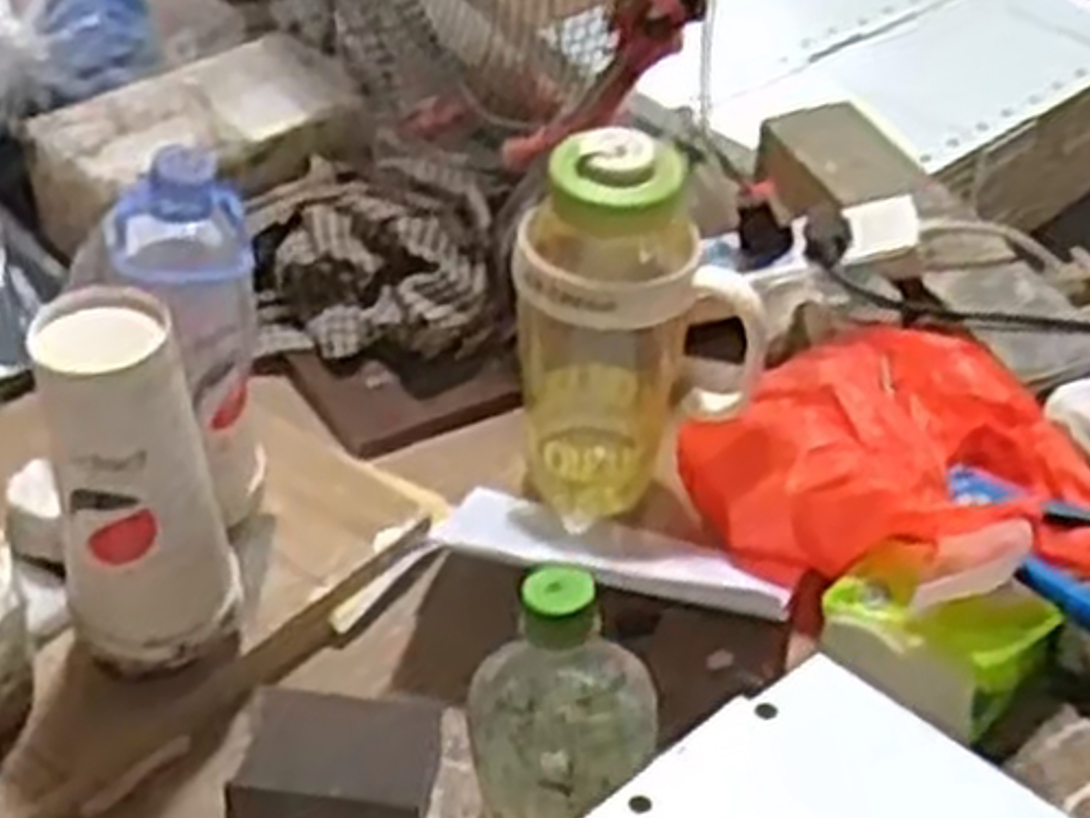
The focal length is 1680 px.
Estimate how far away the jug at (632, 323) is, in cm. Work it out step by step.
Endpoints: (601, 126), (629, 514)
Actual size: about 22.7 cm
Size in pixels = sqrt((629 - 601)^2 + (514 - 126)^2) = 389 px
Depth = focal length * actual size / size in pixels = 1680 * 22.7 / 389 = 98.0 cm
